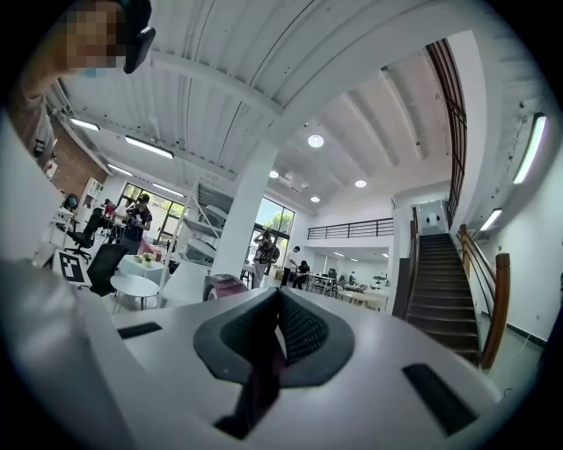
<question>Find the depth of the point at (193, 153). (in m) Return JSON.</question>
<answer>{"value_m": 2.34}</answer>
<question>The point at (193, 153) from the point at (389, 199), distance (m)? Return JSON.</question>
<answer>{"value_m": 7.53}</answer>
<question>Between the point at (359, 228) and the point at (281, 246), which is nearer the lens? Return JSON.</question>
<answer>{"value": "point at (359, 228)"}</answer>
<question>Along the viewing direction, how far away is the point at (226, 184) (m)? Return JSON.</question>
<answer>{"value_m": 3.28}</answer>
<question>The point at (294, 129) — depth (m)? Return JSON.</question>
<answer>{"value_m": 1.31}</answer>
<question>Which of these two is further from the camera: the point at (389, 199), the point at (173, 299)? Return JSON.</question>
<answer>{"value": "point at (389, 199)"}</answer>
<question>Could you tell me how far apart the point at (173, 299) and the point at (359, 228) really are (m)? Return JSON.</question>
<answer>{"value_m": 7.00}</answer>
